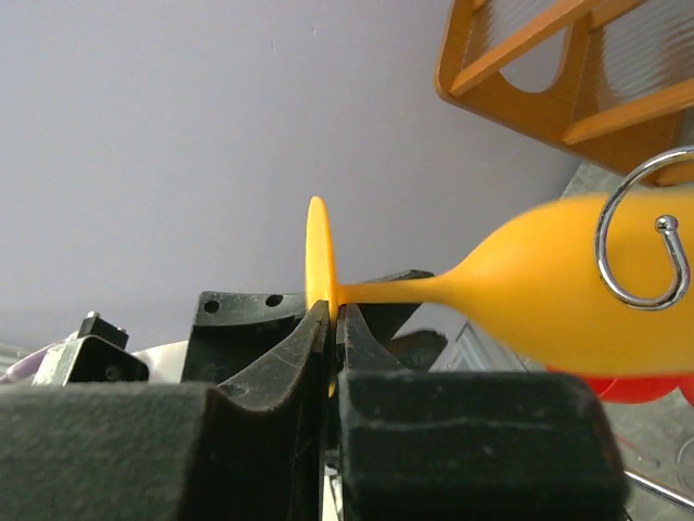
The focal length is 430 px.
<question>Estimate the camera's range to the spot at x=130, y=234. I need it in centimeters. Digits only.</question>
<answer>60.8</answer>
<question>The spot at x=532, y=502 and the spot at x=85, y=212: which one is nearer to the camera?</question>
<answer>spot at x=532, y=502</answer>
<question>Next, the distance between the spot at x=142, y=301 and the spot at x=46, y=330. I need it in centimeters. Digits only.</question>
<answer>16.3</answer>
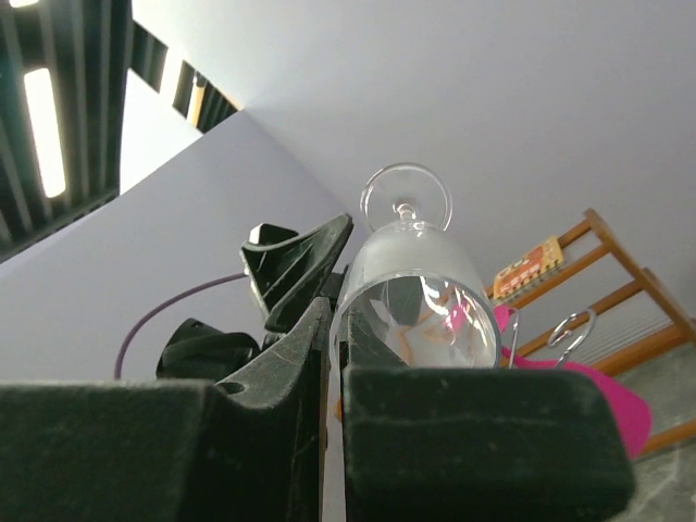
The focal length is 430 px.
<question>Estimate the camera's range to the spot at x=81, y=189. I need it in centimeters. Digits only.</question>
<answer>315.0</answer>
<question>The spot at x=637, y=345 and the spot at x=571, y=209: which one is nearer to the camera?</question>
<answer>spot at x=637, y=345</answer>
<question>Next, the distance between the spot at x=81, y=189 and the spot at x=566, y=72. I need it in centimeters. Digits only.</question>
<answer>348.3</answer>
